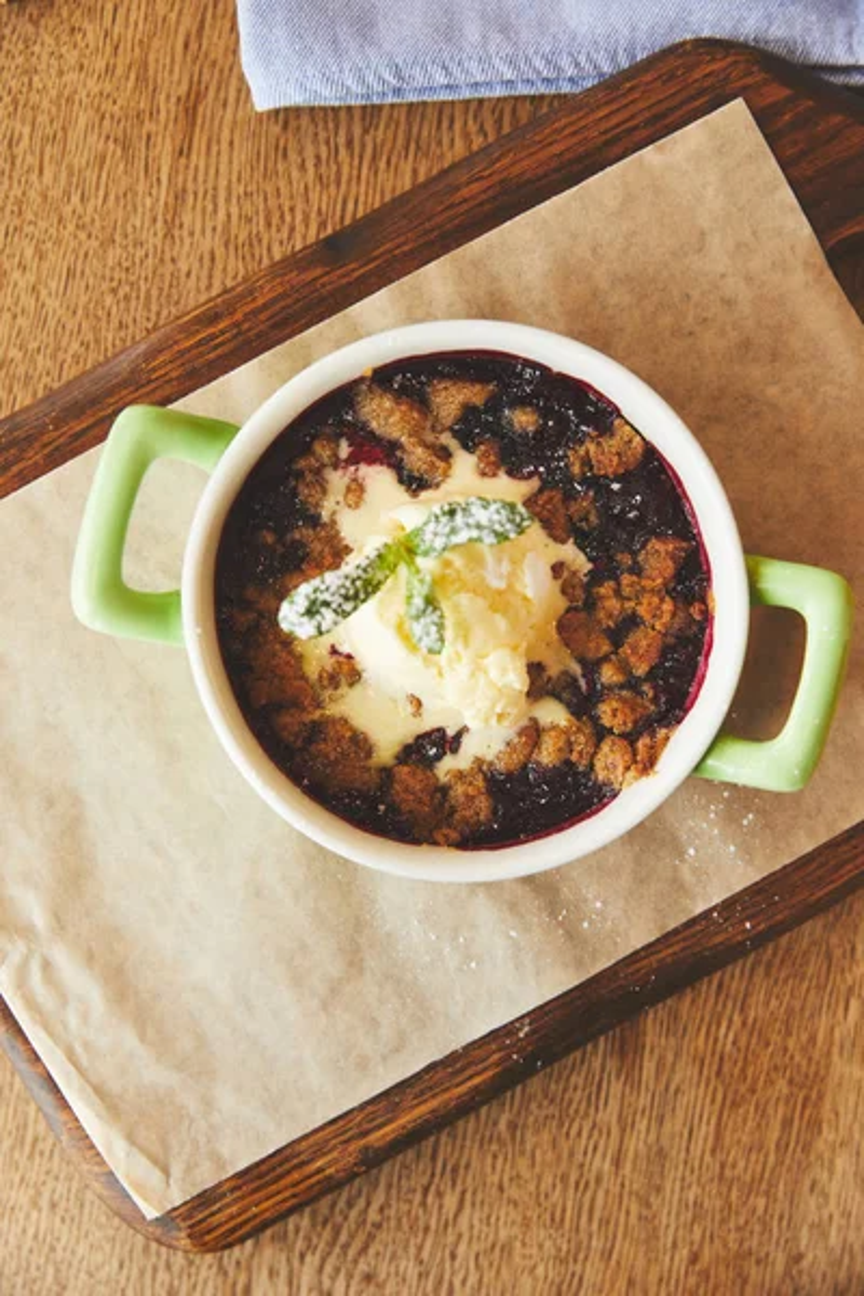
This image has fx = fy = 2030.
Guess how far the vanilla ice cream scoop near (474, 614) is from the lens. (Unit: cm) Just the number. 44.9
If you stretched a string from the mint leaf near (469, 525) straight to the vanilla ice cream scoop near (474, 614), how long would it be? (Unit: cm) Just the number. 2.2
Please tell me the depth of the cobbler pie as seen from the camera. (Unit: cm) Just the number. 45.0
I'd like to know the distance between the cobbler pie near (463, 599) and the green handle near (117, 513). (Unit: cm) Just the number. 7.8
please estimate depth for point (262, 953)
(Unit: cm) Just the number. 50.6
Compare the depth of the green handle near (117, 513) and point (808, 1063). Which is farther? point (808, 1063)
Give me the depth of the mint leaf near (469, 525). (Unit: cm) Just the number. 43.7
